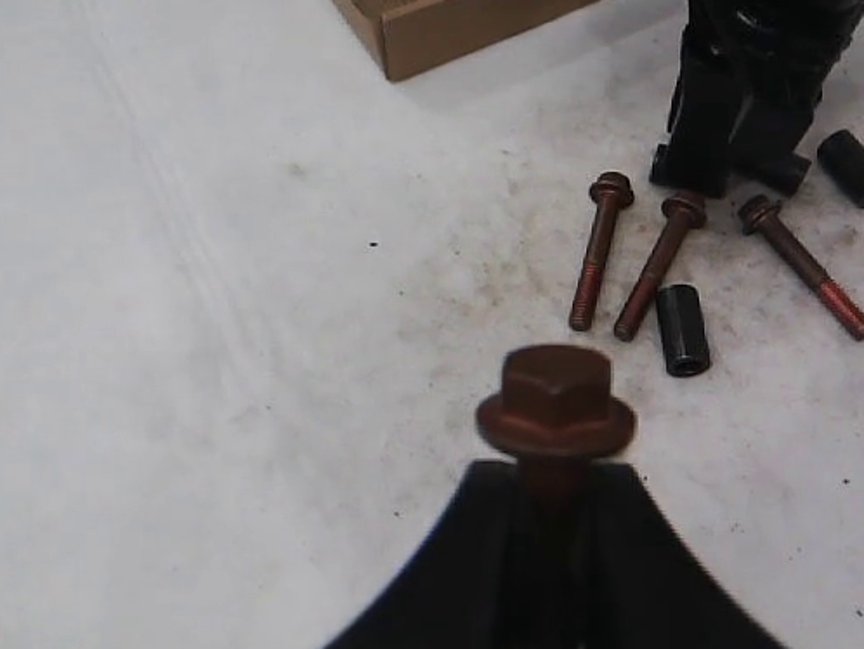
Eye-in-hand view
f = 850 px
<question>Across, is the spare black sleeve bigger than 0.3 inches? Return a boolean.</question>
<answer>True</answer>
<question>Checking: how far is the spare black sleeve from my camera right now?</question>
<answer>13.2 inches.</answer>
